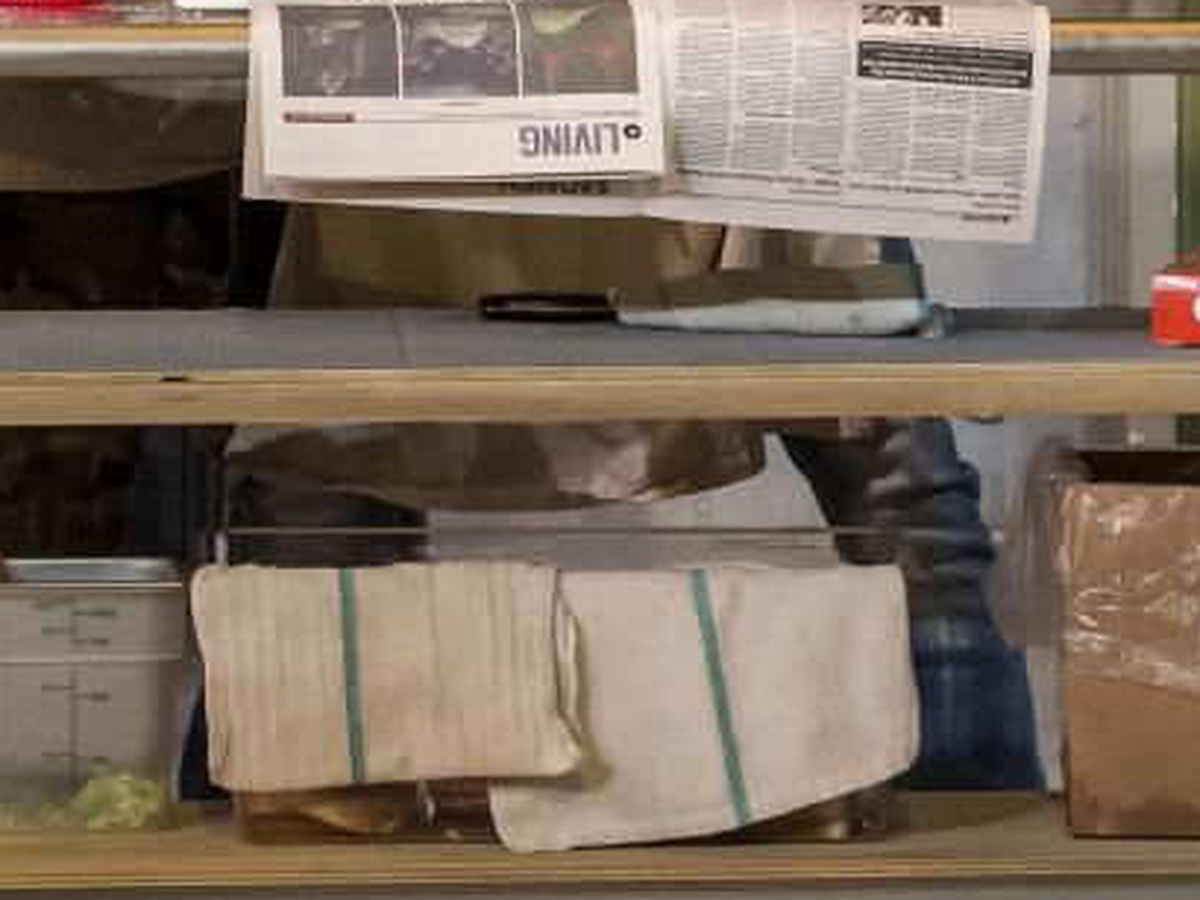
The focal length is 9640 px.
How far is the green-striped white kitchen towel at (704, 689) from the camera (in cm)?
683.6
